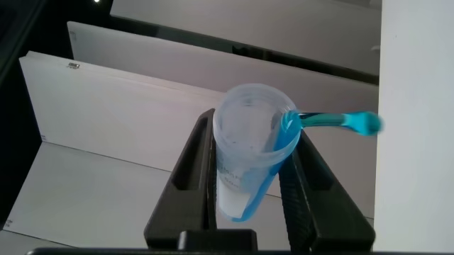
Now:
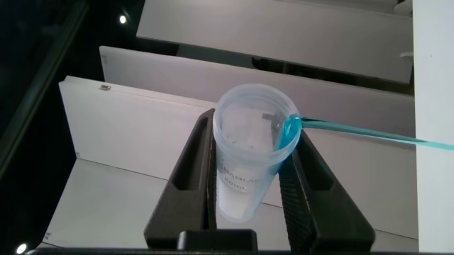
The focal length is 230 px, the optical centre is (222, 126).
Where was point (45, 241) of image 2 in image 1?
[6, 228]
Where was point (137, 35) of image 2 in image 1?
[111, 14]
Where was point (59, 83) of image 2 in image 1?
[20, 59]
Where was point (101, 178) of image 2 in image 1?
[70, 163]
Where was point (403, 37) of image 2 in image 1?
[377, 31]
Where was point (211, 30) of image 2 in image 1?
[191, 12]
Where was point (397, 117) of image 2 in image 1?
[367, 107]
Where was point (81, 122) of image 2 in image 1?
[47, 102]
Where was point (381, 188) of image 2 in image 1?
[350, 173]
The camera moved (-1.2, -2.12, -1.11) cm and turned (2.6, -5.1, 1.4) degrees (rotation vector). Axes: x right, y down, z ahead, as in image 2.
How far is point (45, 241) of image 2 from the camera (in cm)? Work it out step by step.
Same point in image 1: (6, 228)
Lens distortion: small
With the camera's turn undone = (6, 228) rotated by (-2.6, 5.1, -1.4) degrees = (40, 237)
Shift in x = 40 - 45 = -5 px, too small to triangulate
Estimated depth ≈ 112.6 cm
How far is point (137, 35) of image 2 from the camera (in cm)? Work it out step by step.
Same point in image 1: (111, 14)
Lens distortion: small
With the camera's turn undone = (111, 14) rotated by (-2.6, 5.1, -1.4) degrees = (135, 33)
Shift in x = 135 - 137 = -2 px, too small to triangulate
Estimated depth ≈ 157.7 cm
